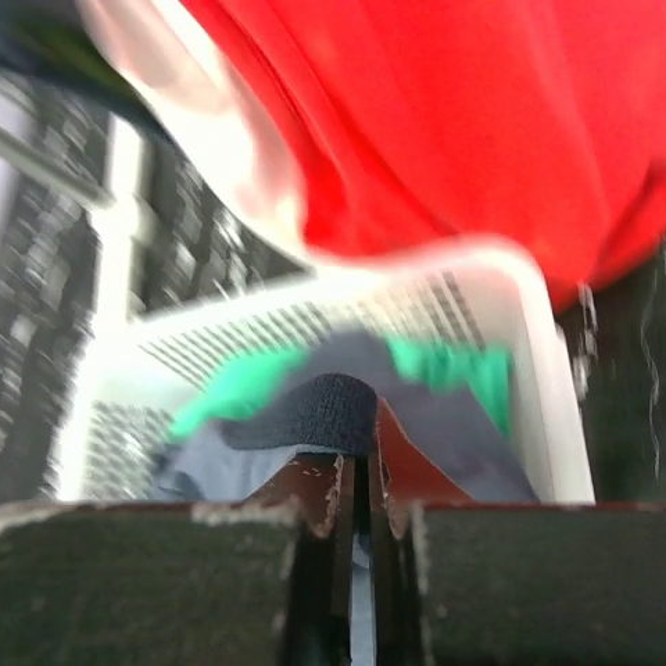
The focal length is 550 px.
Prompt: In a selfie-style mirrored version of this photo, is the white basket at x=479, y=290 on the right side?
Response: no

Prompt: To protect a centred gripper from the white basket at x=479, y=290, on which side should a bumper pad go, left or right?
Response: right

